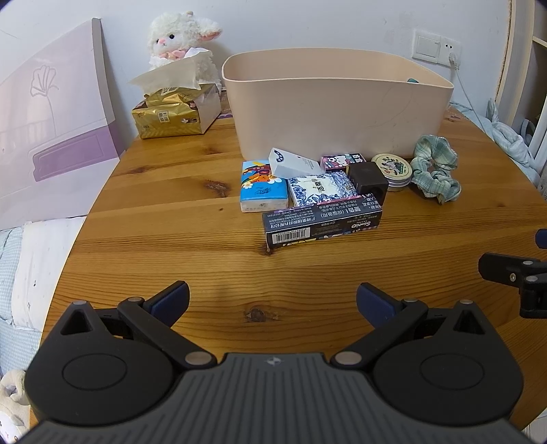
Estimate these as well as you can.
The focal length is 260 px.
Question: Which is further into the scene, the spot at pixel (103, 264) or the gold tissue box?
Answer: gold tissue box

Question: At what distance from the camera does the spot at pixel (184, 45) appear in inches? Number only.
Answer: 15

Question: Tell me how far into the scene the spot at pixel (462, 206) sits, measured from the camera. In inches, please. Number only.
Answer: 10

Question: Locate a blue tissue pack and estimate the distance from the camera (inches).
Answer: (262, 188), 10 inches

Question: Point to a green scrunchie, then give the depth in inches.
Answer: (434, 171), 11 inches

